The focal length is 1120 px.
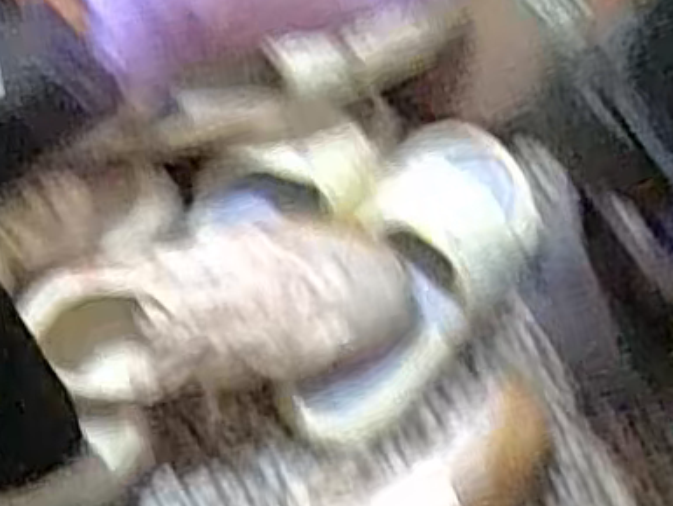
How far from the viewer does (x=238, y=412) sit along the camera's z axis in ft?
2.47

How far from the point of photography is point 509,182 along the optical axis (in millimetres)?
804

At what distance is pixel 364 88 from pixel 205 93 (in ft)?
0.35

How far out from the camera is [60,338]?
71.8 centimetres

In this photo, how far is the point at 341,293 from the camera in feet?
2.32

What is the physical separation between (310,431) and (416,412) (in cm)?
7.3

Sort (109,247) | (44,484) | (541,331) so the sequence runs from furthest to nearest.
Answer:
1. (541,331)
2. (109,247)
3. (44,484)

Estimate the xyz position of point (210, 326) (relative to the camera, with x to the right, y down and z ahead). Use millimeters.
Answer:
(-77, 45, 671)

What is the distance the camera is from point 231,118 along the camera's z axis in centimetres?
73.5

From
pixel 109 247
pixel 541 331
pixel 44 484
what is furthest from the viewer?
pixel 541 331

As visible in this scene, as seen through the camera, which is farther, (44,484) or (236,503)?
(236,503)

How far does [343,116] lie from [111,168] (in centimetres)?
16.0

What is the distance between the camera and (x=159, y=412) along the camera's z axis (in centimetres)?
73.0

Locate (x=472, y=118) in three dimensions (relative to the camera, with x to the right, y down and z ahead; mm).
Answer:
(95, -95, 822)

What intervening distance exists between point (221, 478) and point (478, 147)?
290mm

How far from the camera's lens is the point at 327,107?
0.76 meters

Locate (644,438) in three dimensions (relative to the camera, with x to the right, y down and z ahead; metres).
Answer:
(0.208, 0.128, 0.788)

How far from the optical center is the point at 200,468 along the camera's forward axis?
0.74 m

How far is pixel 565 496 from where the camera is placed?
0.76m

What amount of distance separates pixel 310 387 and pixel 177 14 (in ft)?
1.64

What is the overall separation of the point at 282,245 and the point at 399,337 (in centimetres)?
9.9

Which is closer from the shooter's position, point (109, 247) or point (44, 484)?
point (44, 484)

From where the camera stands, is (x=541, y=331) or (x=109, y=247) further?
(x=541, y=331)
